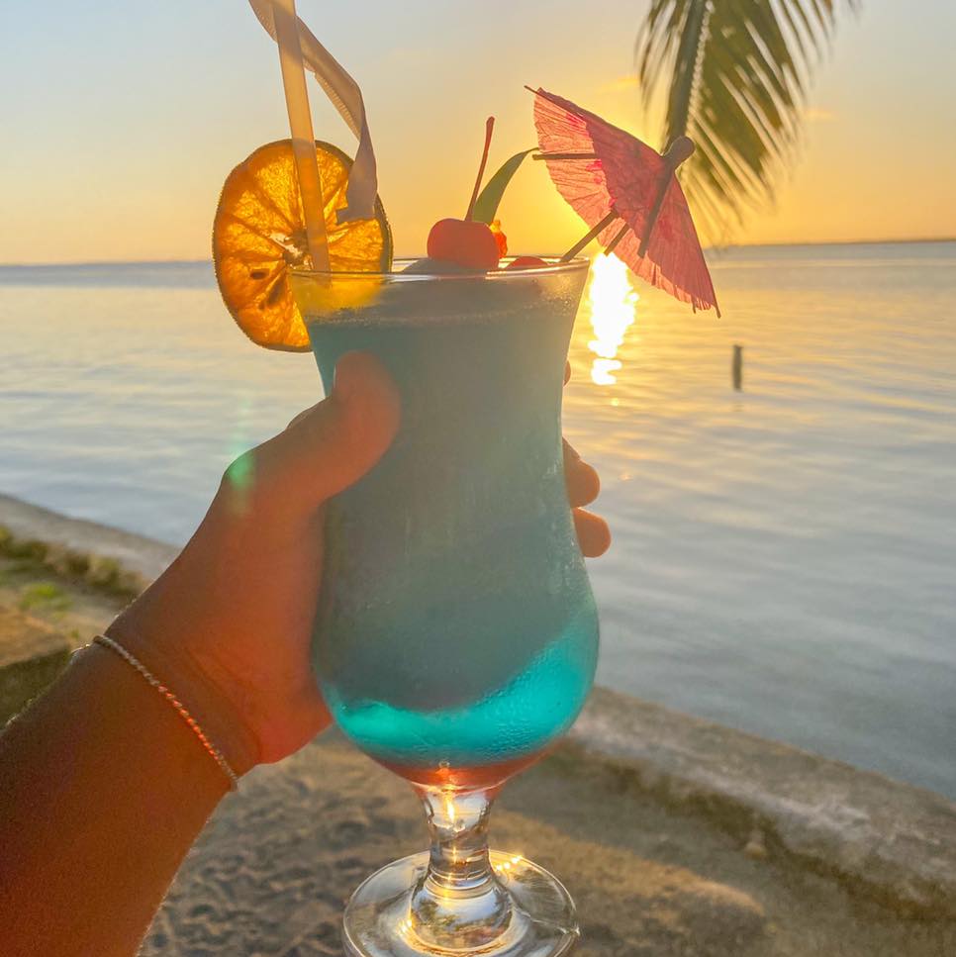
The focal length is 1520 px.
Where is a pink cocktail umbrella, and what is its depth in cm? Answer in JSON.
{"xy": [624, 196], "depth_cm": 40.0}
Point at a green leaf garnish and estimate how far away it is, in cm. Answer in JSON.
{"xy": [497, 189], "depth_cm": 42.0}
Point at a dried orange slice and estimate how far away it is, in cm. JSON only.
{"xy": [282, 240], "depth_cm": 44.4}
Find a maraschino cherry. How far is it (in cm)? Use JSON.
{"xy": [467, 232], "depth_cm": 40.3}
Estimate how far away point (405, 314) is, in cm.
39.5
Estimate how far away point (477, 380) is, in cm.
40.2
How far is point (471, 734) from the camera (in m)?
0.400
